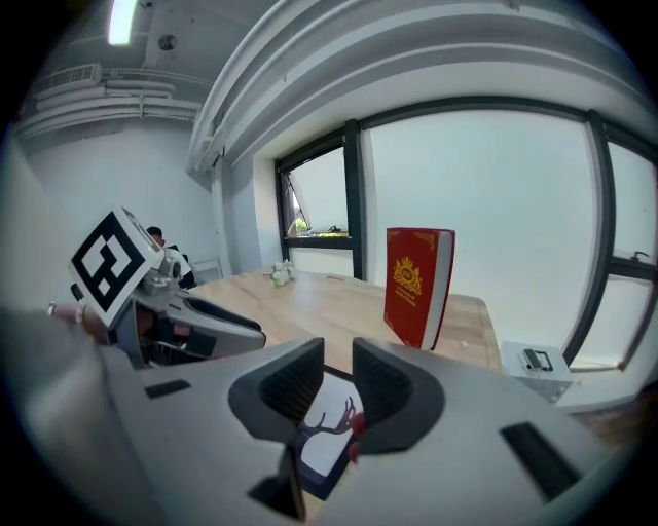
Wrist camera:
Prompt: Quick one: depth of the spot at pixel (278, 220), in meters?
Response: 1.522 meters

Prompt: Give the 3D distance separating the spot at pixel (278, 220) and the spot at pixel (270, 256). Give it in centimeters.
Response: 37.9 centimeters

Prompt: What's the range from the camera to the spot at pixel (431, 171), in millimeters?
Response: 749 millimeters

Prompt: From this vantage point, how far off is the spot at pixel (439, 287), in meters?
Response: 0.246 meters

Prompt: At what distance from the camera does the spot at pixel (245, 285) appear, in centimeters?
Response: 80.3 centimeters

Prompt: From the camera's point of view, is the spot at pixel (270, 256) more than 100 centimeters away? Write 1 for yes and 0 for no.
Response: 1

